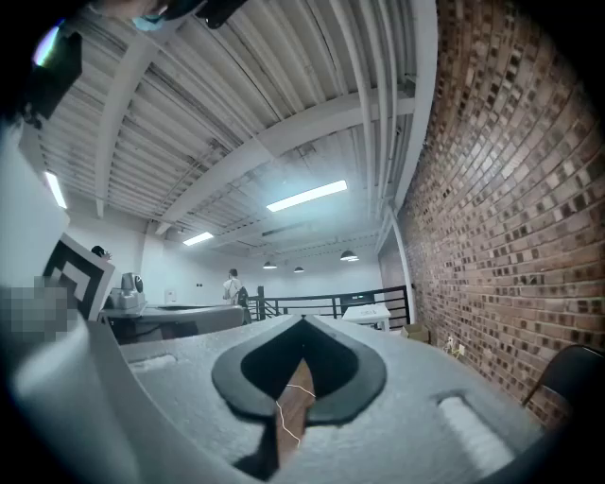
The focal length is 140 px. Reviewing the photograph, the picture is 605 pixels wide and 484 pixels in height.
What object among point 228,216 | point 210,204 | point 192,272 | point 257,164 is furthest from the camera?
point 192,272

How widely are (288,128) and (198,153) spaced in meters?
1.331

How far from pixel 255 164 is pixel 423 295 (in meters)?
3.065

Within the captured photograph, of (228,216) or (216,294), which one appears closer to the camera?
(228,216)

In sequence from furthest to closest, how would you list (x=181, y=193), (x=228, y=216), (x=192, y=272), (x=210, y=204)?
(x=192, y=272) → (x=228, y=216) → (x=210, y=204) → (x=181, y=193)

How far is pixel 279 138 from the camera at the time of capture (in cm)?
127.4

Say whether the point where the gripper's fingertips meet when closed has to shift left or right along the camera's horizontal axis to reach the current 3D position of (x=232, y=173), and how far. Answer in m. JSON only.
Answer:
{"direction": "left", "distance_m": 0.924}

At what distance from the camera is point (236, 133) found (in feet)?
4.589

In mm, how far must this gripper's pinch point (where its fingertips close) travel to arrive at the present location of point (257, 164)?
1797

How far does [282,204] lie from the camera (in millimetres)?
2002

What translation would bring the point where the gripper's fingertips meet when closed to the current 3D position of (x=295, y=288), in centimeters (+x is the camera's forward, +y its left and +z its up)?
(635.6, 40.9, -205.7)

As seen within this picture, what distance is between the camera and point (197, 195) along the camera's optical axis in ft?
6.231

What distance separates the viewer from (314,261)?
6.505 m

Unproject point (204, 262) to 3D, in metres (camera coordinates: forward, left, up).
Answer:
(4.238, 3.366, -0.636)

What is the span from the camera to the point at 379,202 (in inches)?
101.81

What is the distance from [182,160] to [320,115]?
76.57 inches

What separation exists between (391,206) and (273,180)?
235.5cm

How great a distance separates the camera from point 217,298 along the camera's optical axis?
4276mm

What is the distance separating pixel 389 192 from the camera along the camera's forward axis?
251.2 centimetres

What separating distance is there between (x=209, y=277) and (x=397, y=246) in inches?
221.90

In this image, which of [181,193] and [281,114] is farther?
[181,193]

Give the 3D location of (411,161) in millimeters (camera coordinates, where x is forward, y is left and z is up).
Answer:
(1430, -1379, 1060)

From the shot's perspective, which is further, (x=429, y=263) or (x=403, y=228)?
(x=403, y=228)

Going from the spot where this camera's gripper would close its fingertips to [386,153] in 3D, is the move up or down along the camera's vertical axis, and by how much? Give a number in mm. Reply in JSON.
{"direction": "up", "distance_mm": 1193}

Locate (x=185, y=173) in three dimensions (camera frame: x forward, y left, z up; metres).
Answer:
(1.735, 1.869, 1.106)

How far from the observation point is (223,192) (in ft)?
7.811

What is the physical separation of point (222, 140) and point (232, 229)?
283.9 centimetres
